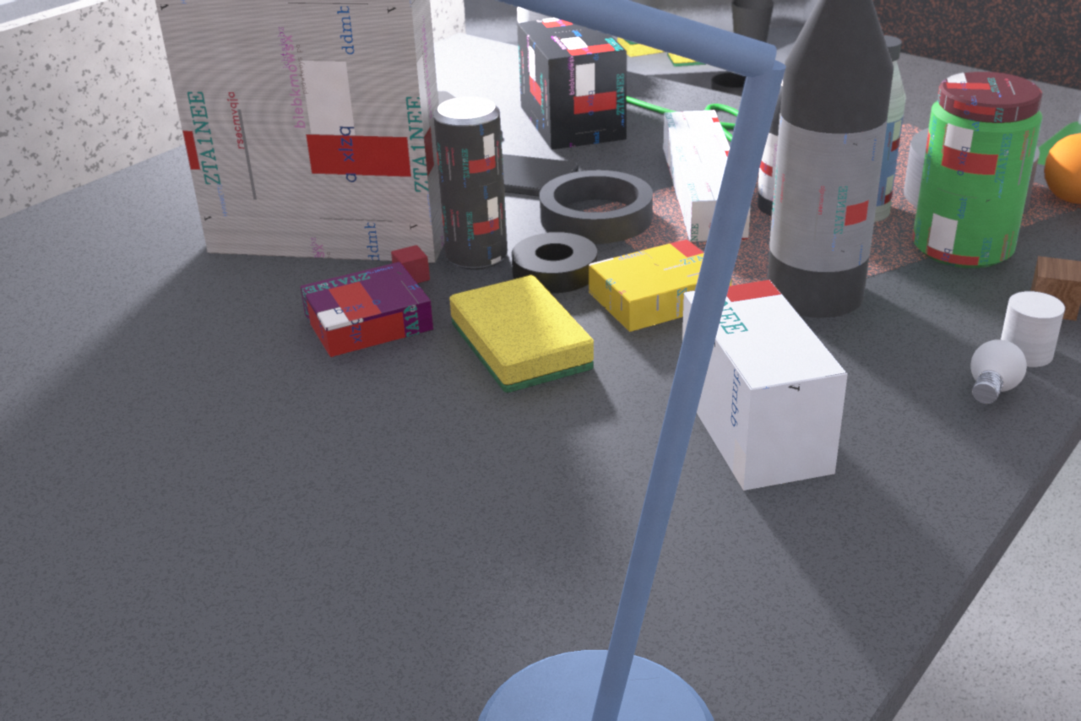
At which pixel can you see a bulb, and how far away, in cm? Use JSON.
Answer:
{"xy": [996, 369], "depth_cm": 80.4}

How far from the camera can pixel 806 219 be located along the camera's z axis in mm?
879

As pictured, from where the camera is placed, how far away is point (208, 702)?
0.620 metres

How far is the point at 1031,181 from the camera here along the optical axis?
1.043 meters

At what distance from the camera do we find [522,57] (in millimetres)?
1262

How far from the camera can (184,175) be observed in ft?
3.896

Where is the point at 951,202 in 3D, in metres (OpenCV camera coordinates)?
(0.325, -0.125, 0.948)

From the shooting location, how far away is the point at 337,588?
0.688 m

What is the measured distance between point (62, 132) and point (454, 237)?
0.430 meters

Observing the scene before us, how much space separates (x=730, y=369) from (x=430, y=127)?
36.9 centimetres

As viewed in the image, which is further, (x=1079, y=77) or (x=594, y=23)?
(x=1079, y=77)

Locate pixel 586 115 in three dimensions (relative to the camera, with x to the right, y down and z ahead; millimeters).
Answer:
(46, -246, 1199)

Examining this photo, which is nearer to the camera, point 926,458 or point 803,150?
point 926,458

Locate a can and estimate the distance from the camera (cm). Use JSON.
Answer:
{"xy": [471, 181], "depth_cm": 95.5}

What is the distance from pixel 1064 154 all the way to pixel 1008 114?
6.83 inches

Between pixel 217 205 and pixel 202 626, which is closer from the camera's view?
pixel 202 626

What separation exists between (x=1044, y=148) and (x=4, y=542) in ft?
7.056

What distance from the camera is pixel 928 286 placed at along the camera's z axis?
954mm

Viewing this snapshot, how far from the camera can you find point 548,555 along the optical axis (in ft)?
2.314
